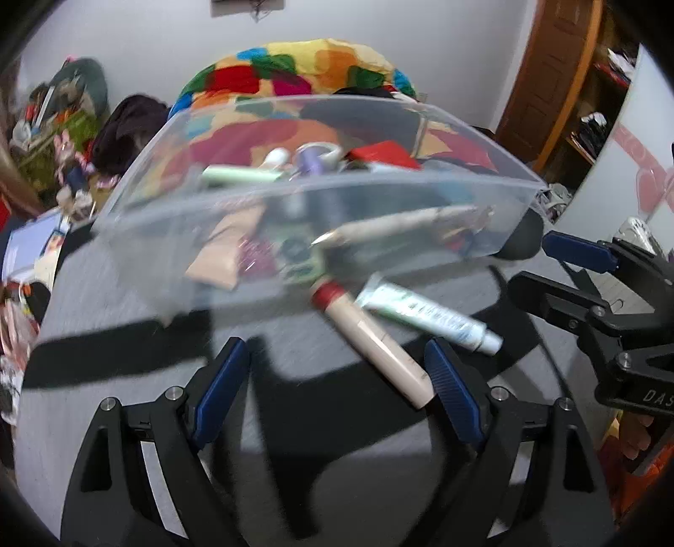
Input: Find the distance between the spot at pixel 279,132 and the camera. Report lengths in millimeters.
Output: 207
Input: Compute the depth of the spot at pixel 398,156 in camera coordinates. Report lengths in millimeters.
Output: 217
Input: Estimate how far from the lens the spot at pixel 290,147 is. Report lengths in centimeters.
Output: 22.3
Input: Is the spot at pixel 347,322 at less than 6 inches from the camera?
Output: yes
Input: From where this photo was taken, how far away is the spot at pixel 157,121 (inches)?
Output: 22.0
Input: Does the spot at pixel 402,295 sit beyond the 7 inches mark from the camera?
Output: no
